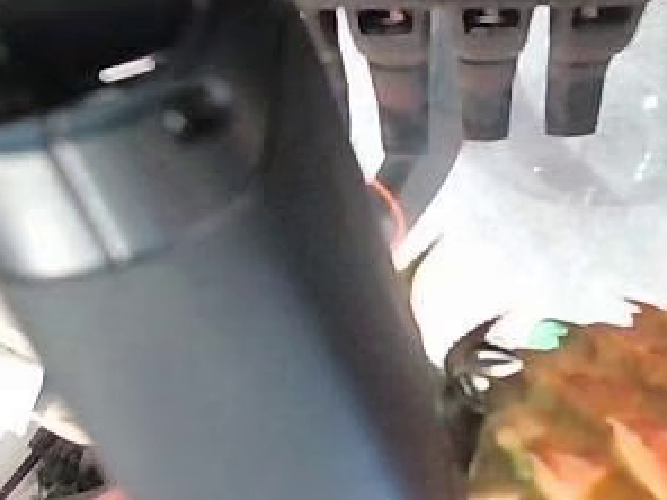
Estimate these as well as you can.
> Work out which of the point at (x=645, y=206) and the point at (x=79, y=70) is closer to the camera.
point at (x=79, y=70)
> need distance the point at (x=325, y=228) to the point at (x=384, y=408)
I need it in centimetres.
2.2
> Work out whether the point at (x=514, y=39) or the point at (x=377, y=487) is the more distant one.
point at (x=514, y=39)
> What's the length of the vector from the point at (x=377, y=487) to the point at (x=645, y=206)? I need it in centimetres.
81.6
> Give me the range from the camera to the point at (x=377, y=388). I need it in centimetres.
7.4
